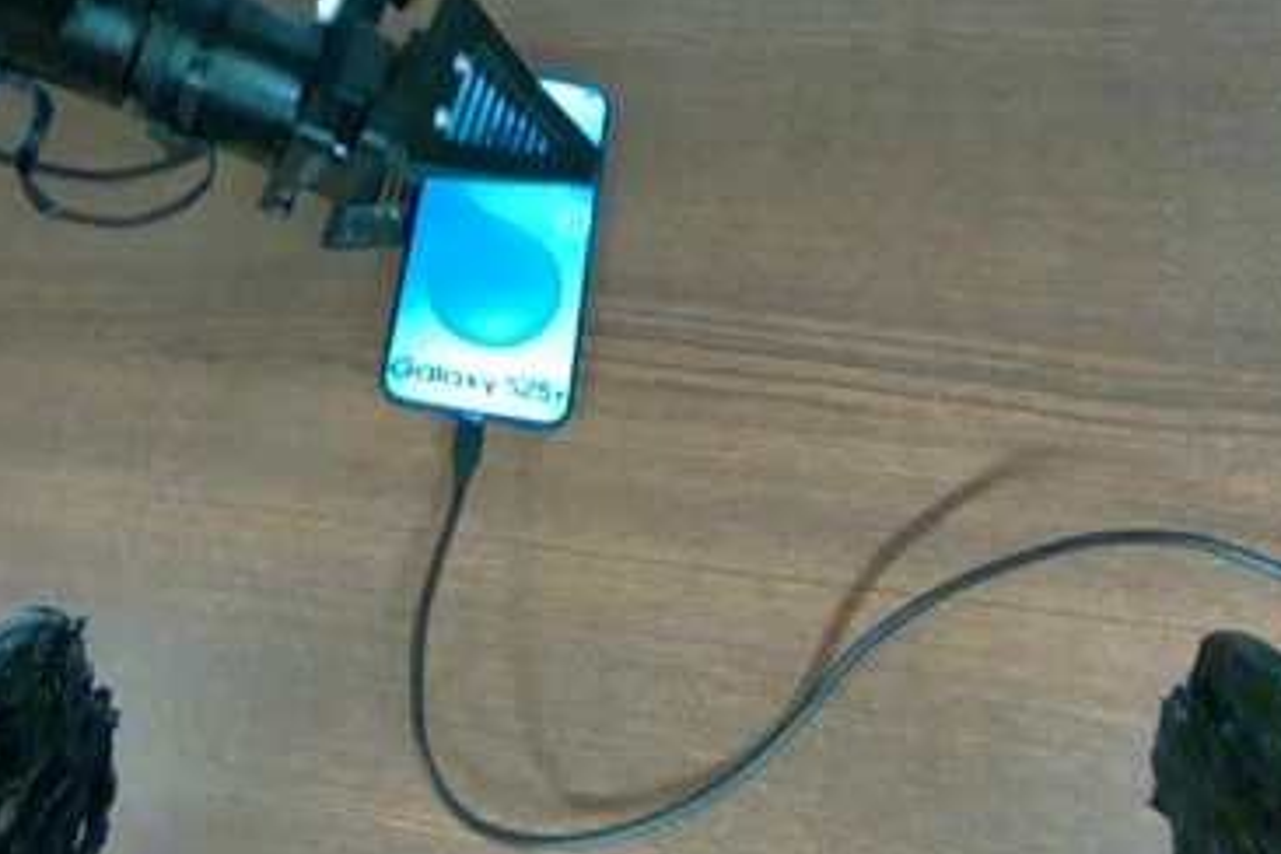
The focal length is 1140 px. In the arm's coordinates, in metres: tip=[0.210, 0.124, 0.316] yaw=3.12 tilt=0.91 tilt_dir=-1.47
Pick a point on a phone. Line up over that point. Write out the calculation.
Phone: pixel (488, 323)
Going straight down, the gripper lands at: (803, 798)
Gap right in the picture ≈ -0.118 m
Gap up in the picture ≈ 0.176 m
Picture right, in the arm's axes = (cos(yaw), sin(yaw)) = (cos(3.12), sin(3.12)) = (-1.000, 0.022)
Picture up, in the arm's axes = (-sin(yaw), cos(yaw)) = (-0.022, -1.000)
Move = gap right × picture right + gap up × picture up = -0.118 × (-1.000, 0.022) + 0.176 × (-0.022, -1.000) = (0.114, -0.179) m
Target = tip + move = (0.210, 0.124) + (0.114, -0.179) = (0.324, -0.055) m
Length of the move = √(0.114² + (-0.179)²) = 0.212 m
Lined up to begin with (within 0.02 m)? 0.212 ≥ 0.02, so no
